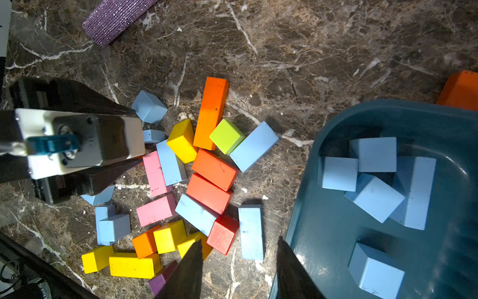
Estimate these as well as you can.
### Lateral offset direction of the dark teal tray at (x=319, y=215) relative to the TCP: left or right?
Pretty sure it's right.

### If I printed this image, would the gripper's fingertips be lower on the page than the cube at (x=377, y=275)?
No.

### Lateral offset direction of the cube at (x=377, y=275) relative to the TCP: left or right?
Pretty sure it's right.

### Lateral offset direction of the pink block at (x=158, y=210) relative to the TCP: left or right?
Pretty sure it's left.

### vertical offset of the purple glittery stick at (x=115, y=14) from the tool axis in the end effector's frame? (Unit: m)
Go 0.151 meters up.

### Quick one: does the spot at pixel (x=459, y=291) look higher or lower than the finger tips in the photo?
The spot at pixel (x=459, y=291) is lower in the photo.

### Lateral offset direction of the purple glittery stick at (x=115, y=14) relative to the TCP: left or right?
Pretty sure it's left.

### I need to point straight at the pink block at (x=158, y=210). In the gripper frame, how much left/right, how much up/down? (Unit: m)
In the end effector's frame, pointing the fingers straight at the pink block at (x=158, y=210) calls for a shift of 0.118 meters left and 0.092 meters down.

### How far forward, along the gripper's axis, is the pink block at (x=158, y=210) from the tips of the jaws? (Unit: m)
Looks like 0.123 meters.

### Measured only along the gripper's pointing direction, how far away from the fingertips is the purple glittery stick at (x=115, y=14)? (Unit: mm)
Looks like 247 millimeters.

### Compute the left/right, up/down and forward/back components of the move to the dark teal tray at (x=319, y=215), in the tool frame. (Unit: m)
Move the gripper 0.096 meters right, 0.060 meters down and 0.084 meters forward.

